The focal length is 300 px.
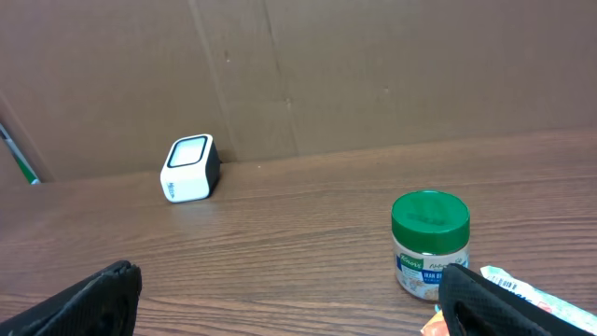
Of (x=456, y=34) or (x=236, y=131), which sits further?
(x=236, y=131)

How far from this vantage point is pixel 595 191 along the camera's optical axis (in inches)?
14.55

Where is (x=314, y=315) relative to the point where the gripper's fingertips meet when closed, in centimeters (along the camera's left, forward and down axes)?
(-1.9, 19.9, 11.0)

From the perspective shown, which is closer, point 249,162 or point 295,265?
point 295,265

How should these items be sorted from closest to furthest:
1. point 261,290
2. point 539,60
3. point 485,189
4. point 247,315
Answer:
1. point 247,315
2. point 261,290
3. point 485,189
4. point 539,60

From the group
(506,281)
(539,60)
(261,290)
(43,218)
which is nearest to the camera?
(506,281)

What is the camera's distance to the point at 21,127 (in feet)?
2.733

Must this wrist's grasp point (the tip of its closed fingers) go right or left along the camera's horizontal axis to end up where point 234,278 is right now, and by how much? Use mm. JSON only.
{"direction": "left", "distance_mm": 73}

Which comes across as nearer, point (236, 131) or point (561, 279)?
point (561, 279)

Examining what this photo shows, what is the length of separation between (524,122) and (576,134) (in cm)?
7.4

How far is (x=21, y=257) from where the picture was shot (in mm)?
509

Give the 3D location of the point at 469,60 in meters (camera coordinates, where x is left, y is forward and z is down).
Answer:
(-0.298, 0.515, -0.182)

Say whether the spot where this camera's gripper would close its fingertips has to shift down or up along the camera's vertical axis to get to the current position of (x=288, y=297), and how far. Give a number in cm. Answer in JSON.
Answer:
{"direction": "down", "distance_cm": 10.3}

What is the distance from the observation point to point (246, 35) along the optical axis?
576 mm

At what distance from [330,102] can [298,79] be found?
0.255 feet

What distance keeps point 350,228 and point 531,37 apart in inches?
16.83

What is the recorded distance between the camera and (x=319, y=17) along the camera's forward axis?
534 mm

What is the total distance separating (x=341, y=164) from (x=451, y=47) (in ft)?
0.905

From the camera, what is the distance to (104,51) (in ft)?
2.168

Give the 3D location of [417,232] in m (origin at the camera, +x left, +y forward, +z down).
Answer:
(-0.102, 0.253, 0.056)

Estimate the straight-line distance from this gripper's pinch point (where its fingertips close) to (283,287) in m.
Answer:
0.259

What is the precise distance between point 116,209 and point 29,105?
0.459 m

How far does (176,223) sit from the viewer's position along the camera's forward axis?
0.508 meters

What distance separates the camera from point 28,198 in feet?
2.545

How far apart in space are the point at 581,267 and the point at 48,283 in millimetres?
641

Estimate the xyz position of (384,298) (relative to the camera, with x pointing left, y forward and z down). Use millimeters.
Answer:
(-87, 294, 129)

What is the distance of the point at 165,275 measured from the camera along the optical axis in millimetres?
392
